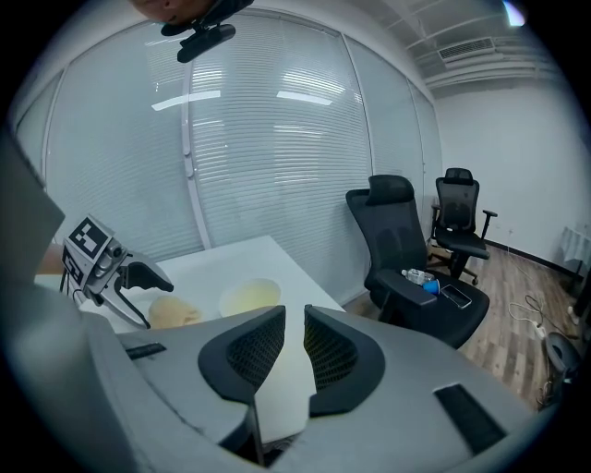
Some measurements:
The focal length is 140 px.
depth diff the spot at pixel [312, 276] - the spot at pixel [220, 242]	29.2 cm
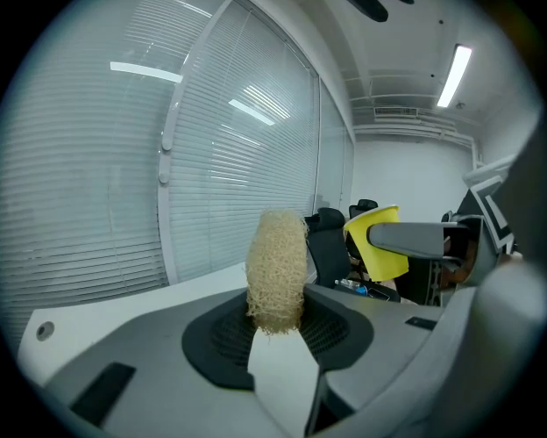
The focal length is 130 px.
depth diff the spot at pixel [308, 147] - the spot at pixel [252, 175]	34.2 cm
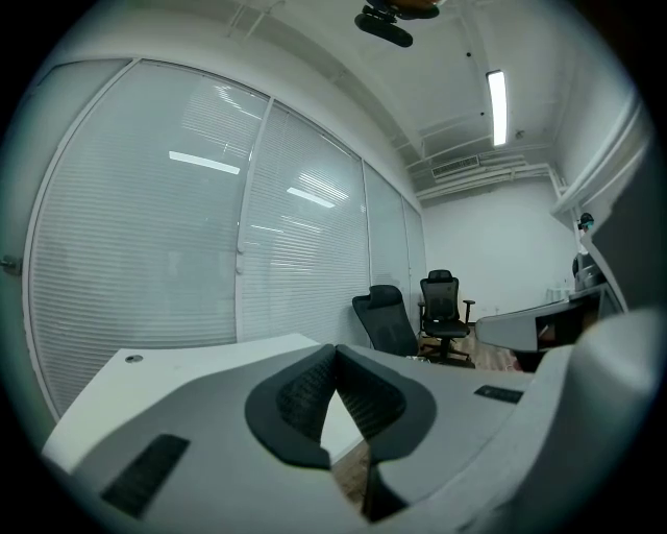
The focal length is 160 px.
depth diff the spot at pixel [357, 122] - the spot at pixel [383, 337]	61.4 cm
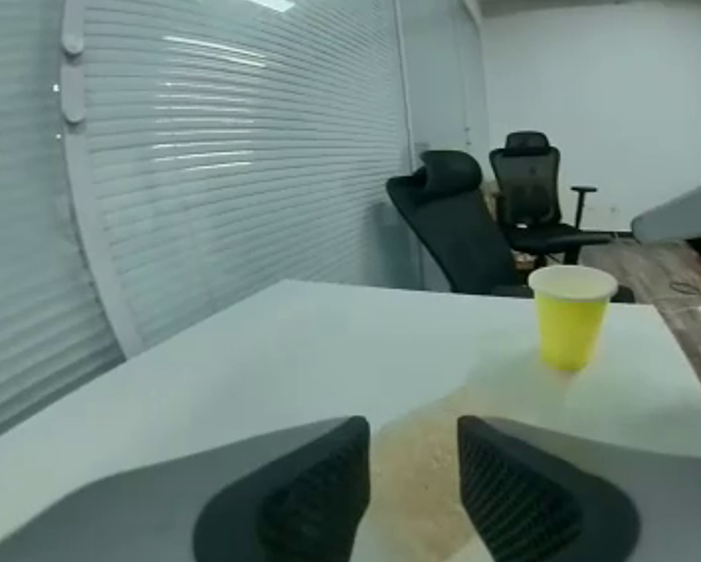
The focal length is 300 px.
depth diff the spot at pixel [294, 60] - the spot at pixel [216, 159]	9.9 cm
